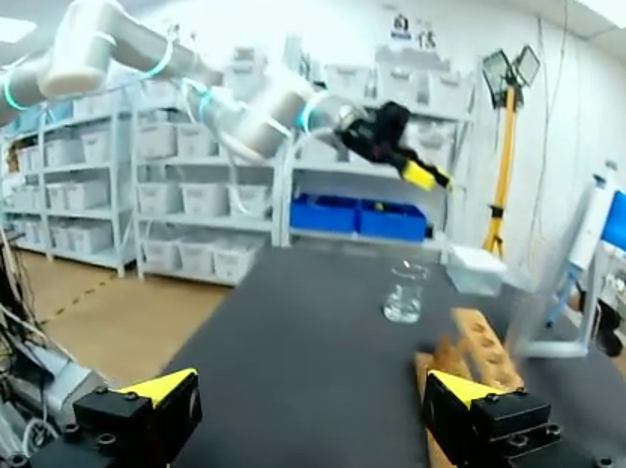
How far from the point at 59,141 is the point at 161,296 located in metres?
1.832

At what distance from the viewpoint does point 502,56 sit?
1.521 metres

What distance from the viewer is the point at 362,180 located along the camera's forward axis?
7.988 feet

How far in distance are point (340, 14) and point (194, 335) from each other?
2601mm

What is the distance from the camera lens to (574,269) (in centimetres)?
29.0

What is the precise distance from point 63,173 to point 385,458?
3.657 metres

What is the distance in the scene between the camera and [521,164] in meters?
2.094

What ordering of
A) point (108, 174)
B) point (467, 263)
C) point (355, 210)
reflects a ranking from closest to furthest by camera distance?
point (467, 263), point (355, 210), point (108, 174)

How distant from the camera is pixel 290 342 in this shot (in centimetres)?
40.8

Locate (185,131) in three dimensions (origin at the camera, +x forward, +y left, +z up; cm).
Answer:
(199.4, 87.6, 72.7)

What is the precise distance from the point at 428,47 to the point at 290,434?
264.2 centimetres

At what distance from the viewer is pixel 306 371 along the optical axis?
1.142 ft

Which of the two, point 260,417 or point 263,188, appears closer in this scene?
point 260,417

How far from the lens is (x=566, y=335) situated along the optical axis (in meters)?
0.423

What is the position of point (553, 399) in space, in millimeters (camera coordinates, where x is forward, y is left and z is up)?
(273, -307, -201)

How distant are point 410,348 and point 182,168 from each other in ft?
8.425

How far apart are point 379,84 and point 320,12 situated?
100.6 centimetres

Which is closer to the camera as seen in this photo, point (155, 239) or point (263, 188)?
point (263, 188)

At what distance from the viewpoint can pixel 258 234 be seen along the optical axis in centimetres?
239.4

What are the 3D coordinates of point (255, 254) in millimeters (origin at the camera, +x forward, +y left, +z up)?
(2138, 389, -135)

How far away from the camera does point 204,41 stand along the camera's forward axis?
2.299 meters

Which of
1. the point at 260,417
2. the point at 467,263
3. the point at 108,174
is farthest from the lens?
the point at 108,174

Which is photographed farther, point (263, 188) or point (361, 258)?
point (263, 188)
